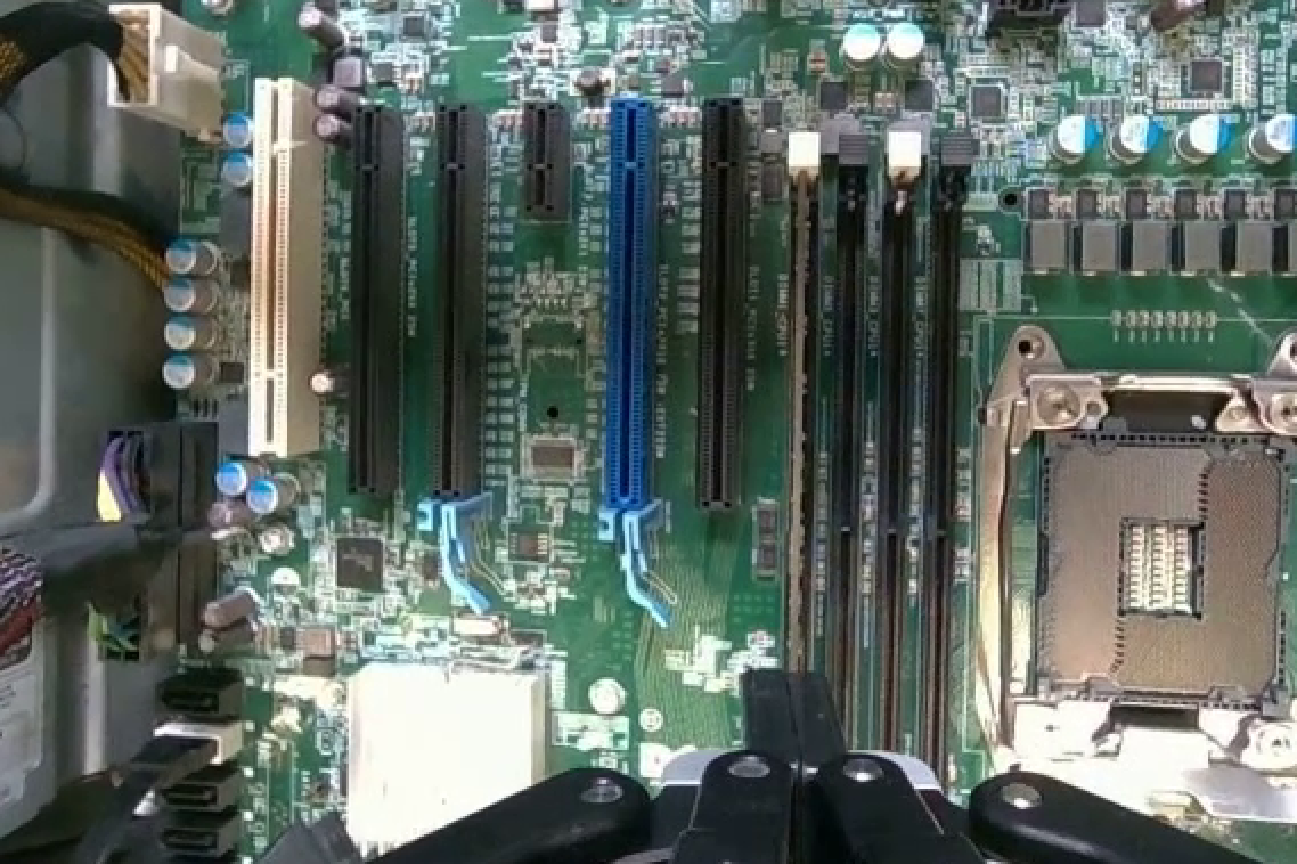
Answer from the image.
Left or right: in which direction does the square silver processor socket need to move to be horizontally centred, with the camera kept still? left
To get the green motherboard at x=559, y=375 onto the square silver processor socket, is the required image direction down or up? down
Pretend the robot grabs the green motherboard at x=559, y=375 and brings it to the square silver processor socket. Does the gripper carry it left or right in the frame? right
Does the square silver processor socket measure less than 80 mm in width? yep
